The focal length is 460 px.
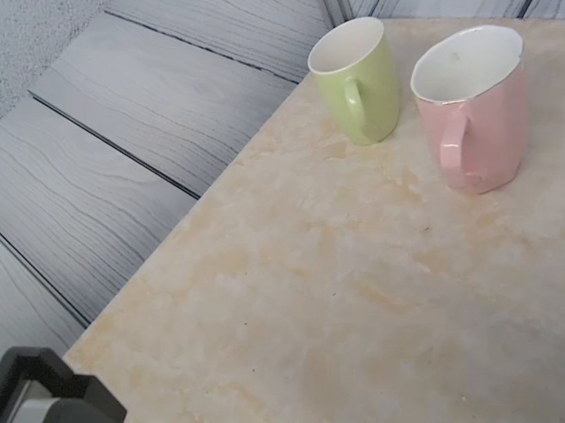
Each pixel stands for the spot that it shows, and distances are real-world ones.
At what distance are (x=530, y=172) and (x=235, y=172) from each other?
34.6cm

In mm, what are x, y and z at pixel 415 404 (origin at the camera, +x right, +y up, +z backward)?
(99, -135, -334)

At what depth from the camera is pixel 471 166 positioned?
0.39 m

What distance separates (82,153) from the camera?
560 mm

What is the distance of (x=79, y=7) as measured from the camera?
1.765 ft

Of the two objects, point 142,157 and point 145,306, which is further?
point 142,157

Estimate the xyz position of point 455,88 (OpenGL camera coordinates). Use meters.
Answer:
(0.142, 0.091, -0.403)

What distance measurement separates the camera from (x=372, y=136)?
520 millimetres

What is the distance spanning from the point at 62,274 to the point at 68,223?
0.06m

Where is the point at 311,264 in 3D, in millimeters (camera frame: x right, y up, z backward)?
(28, -52, -462)

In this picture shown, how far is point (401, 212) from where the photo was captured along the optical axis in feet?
1.48

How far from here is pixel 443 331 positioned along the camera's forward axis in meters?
0.36

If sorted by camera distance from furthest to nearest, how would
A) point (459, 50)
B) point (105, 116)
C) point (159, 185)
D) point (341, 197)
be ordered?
point (159, 185)
point (105, 116)
point (341, 197)
point (459, 50)

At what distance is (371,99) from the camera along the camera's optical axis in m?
0.49

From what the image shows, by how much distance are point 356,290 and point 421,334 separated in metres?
0.07

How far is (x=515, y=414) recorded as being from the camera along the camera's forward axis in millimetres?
303

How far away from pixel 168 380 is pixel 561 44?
0.51 m

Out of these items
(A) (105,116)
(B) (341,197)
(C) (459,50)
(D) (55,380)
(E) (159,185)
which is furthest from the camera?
(E) (159,185)

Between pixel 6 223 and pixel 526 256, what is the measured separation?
0.54m

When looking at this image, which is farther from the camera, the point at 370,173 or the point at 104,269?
the point at 104,269

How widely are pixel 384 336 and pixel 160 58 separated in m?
0.42

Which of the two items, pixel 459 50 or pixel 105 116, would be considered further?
pixel 105 116

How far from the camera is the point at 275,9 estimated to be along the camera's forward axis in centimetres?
68.3
